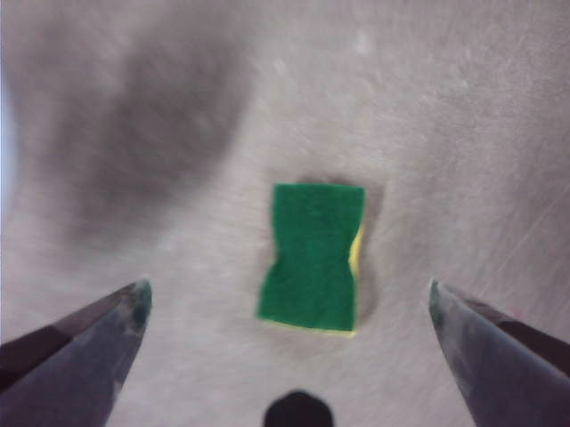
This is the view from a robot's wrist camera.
| more distant: the cloth at pixel (x=312, y=257) or the surface at (x=332, y=35) | surface at (x=332, y=35) |
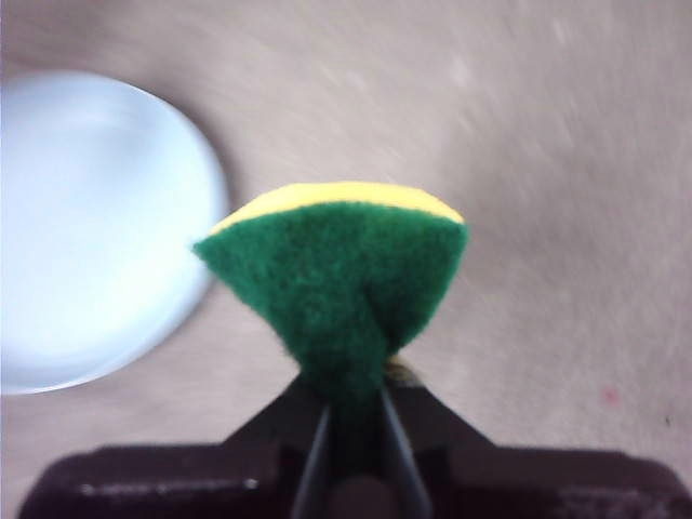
| more distant: the table at pixel (x=562, y=163) or the cloth at pixel (x=341, y=275) | table |
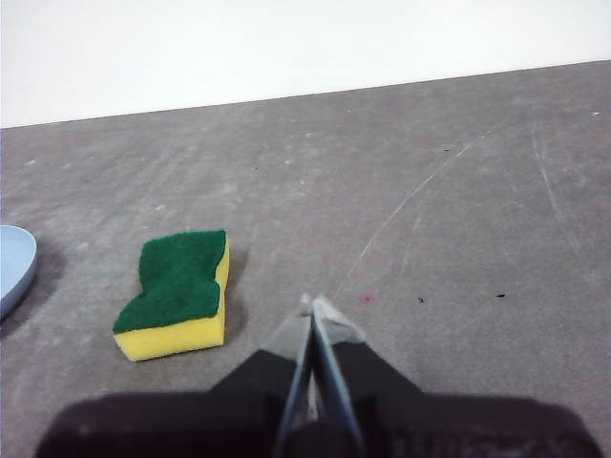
| more distant: the surface at (x=444, y=244) or the sponge at pixel (x=179, y=291) | surface at (x=444, y=244) |
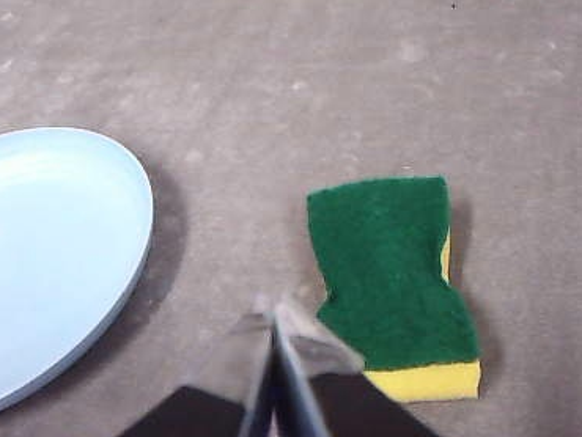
| more distant: the surface at (x=480, y=382) or the surface at (x=246, y=362) | surface at (x=480, y=382) |
